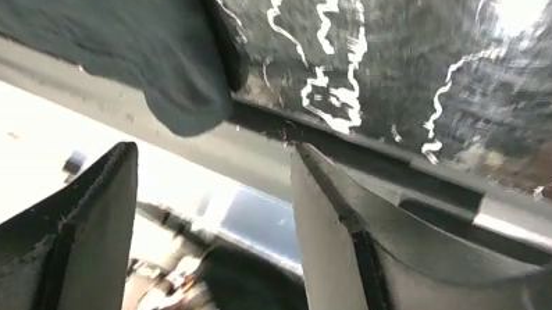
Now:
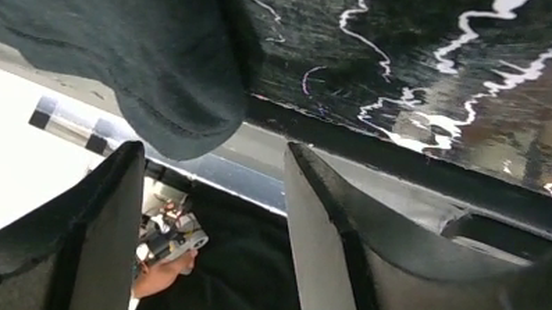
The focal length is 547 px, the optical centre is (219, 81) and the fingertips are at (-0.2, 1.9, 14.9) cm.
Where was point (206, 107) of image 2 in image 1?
[201, 89]
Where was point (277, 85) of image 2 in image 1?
[251, 80]
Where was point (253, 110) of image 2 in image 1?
[240, 111]
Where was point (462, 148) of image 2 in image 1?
[365, 119]
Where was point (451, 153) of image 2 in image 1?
[363, 128]
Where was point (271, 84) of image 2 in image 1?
[247, 80]
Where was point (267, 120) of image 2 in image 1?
[250, 120]
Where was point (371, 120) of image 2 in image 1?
[310, 104]
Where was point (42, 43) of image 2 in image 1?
[98, 54]
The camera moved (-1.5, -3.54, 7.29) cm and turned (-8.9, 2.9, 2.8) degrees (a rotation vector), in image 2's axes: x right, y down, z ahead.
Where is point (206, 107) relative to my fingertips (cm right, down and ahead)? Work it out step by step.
Same point in image 1: (201, 89)
Lens distortion: small
Corrected for the turn = (201, 89) rotated by (8.9, -2.9, -2.8) degrees = (171, 5)
Parallax in y = 5 - 107 = -102 px
Pixels from centre = 5 - 81 = -76 px
Depth = (focal length · move down - pixels from centre · move ahead) / parallax = (547 · (-3.54) - (-76) · 7.29) / (-102) = (-1936.38 - (-554.04)) / (-102) = -1382.34 / (-102) = 13.6 cm
Right of the camera = (x - centre x) · depth / focal length = (206 - 219) · 13.6 / 547 = -0.3 cm
Down from the camera = (y - centre y) · depth / focal length = (107 - 81) · 13.6 / 547 = 0.6 cm
Offset = (right, down, depth) - fingertips = (-0.3, 0.6, 13.6) - (-0.2, 1.9, 14.9) = (-0.1, -1.3, -1.3) cm
Between the fingers? no
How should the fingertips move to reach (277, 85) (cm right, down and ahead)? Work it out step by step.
Same point in image 1: (251, 80)
Lens distortion: small
Corrected for the turn = (251, 80) rotated by (8.9, -2.9, -2.8) degrees = (221, -7)
Parallax in y = -7 - 85 = -92 px
Pixels from centre = -7 - 81 = -88 px
Depth = (focal length · move down - pixels from centre · move ahead) / parallax = (547 · (-3.54) - (-88) · 7.29) / (-92) = (-1936.38 - (-641.52)) / (-92) = -1294.86 / (-92) = 14.1 cm
Right of the camera = (x - centre x) · depth / focal length = (277 - 219) · 14.1 / 547 = 1.5 cm
Down from the camera = (y - centre y) · depth / focal length = (85 - 81) · 14.1 / 547 = 0.1 cm
Offset = (right, down, depth) - fingertips = (1.5, 0.1, 14.1) - (-0.2, 1.9, 14.9) = (1.7, -1.8, -0.8) cm
Between the fingers? maybe
